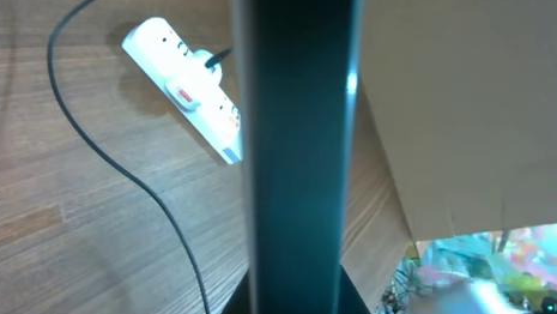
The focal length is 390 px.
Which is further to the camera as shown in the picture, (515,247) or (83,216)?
(515,247)

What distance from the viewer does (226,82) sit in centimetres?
56.3

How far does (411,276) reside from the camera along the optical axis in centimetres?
247.1

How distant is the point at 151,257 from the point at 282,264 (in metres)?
0.394

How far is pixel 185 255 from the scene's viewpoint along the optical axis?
448 millimetres

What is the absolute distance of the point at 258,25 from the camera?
0.041 meters

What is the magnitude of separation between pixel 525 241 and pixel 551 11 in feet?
5.916

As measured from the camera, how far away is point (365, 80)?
92.6 cm

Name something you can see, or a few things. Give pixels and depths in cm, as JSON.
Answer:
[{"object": "phone", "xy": [298, 124], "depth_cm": 4.6}, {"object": "socket", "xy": [185, 94], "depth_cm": 43.6}]

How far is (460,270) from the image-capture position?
7.543 feet

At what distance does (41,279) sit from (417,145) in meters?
0.791

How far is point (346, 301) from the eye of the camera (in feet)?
0.224

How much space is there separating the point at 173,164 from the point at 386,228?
57.5 centimetres

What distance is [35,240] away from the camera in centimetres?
33.5

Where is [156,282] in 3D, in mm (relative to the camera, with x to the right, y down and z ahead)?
(-125, 129, 414)

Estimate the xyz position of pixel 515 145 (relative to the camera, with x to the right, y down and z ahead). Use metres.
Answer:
(0.507, -0.024, 0.799)

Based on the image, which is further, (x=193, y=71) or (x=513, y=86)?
(x=513, y=86)

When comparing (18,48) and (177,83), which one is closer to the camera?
(18,48)
